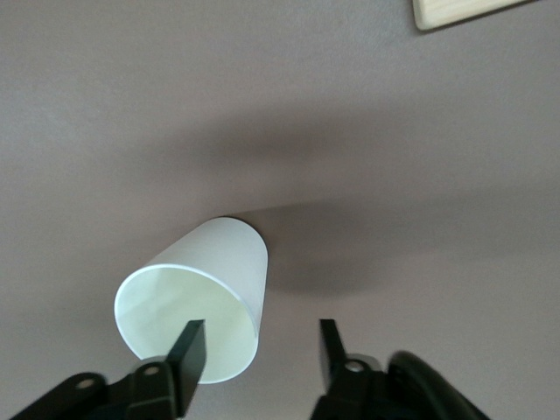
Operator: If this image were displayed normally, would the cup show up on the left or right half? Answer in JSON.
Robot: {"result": "left"}
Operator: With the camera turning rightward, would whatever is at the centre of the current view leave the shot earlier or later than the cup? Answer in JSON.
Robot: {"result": "later"}
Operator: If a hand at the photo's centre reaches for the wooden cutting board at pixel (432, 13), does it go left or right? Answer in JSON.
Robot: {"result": "right"}
